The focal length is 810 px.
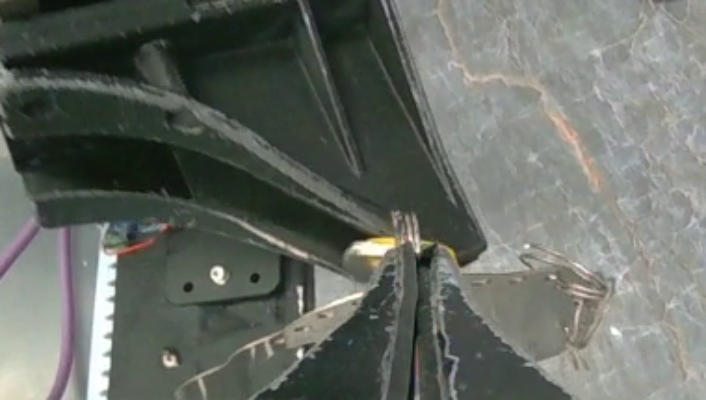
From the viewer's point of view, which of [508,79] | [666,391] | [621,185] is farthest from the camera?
[508,79]

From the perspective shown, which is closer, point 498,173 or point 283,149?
point 283,149

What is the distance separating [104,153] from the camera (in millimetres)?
228

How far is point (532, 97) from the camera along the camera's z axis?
0.470m

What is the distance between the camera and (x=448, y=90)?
487 mm

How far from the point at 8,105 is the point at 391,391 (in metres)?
0.136

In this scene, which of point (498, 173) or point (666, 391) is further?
point (498, 173)

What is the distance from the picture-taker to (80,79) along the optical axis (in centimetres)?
18.6

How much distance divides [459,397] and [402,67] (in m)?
0.146

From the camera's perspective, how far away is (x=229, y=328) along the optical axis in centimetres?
46.0

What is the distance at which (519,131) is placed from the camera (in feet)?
1.523

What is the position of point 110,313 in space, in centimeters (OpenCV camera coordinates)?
(-13.9, 6.6, 48.4)

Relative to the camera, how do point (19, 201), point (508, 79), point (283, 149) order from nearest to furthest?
1. point (283, 149)
2. point (508, 79)
3. point (19, 201)

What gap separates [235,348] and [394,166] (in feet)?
0.902

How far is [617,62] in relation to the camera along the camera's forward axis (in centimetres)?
46.5

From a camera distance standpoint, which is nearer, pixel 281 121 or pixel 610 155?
pixel 281 121

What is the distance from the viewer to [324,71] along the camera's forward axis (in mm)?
207

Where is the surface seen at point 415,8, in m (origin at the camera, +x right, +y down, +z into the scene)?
(0.041, -0.124, 0.516)

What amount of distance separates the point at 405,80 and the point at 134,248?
12.36 inches

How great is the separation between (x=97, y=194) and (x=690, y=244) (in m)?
0.313

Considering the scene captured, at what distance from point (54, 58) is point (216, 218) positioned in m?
0.066

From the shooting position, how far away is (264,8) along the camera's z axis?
0.667ft

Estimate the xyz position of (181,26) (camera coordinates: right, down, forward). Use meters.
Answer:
(-0.041, -0.042, 0.197)
